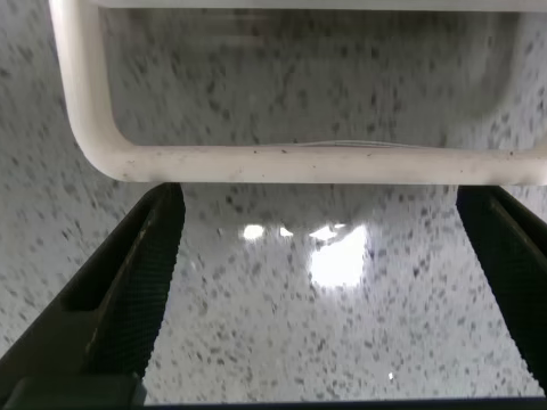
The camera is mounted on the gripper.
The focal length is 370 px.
Query: Is the point at (345, 354) farther from the camera than the white loop handle @ (321, 165)? (yes/no)
Result: Yes.
Query: Is the point at (268, 387) farther from the camera than the point at (204, 90)? (yes/no)
Result: Yes.
Query: Is the point at (91, 357) farther from the camera than the point at (25, 139)? (yes/no)
Result: No.
Query: How much distance separates the camera from the point at (398, 380)? Answer in a sentence.
Result: The point at (398, 380) sits 17.5 cm from the camera.
